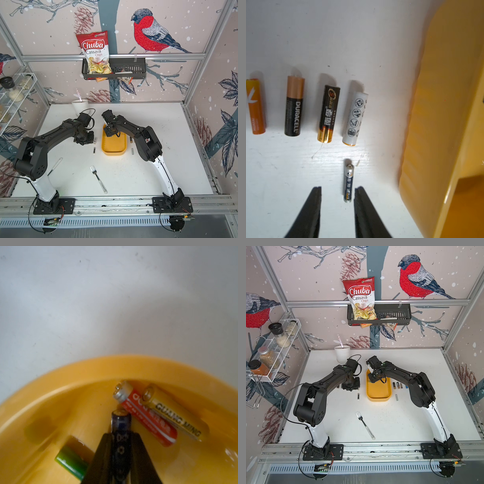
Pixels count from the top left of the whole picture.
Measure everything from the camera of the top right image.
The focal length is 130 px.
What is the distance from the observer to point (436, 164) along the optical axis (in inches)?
4.40

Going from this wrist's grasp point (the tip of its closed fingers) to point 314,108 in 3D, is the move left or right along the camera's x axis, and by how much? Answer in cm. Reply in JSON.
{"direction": "left", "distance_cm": 2.9}

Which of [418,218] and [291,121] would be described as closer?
[291,121]

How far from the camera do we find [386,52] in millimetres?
127

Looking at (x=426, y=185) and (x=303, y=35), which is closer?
(x=303, y=35)

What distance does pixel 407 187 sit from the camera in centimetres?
14.8

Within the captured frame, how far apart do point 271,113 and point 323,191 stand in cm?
9.8

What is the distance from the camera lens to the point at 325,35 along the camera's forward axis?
105mm

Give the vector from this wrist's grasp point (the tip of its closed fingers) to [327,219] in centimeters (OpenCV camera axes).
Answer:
(-2.8, 6.7, 6.5)

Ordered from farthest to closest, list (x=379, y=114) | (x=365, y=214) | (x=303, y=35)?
(x=379, y=114) → (x=303, y=35) → (x=365, y=214)

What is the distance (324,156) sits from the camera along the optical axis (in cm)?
13.5

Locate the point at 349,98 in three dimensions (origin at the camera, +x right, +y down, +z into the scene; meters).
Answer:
(-0.015, -0.018, 0.127)

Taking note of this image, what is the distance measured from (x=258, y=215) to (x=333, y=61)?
0.565ft

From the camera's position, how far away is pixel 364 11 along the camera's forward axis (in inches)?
4.36

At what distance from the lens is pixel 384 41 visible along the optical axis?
12.4cm

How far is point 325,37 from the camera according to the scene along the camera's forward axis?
10.5 centimetres

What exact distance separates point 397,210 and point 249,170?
186 millimetres

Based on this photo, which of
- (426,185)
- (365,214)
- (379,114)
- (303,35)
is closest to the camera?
(365,214)

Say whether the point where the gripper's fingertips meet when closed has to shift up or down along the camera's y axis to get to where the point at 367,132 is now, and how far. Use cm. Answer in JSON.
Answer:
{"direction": "up", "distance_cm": 3.6}

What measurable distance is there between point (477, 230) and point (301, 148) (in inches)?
9.06

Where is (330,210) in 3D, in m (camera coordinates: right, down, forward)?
(-0.042, 0.103, 0.157)

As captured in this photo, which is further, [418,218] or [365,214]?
[418,218]

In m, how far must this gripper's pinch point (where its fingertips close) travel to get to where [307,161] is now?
0.055

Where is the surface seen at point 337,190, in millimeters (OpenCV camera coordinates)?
(-33, 78, 152)

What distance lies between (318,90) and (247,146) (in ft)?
0.272

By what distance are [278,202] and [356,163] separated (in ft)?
0.310

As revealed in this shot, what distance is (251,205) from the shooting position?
121 mm
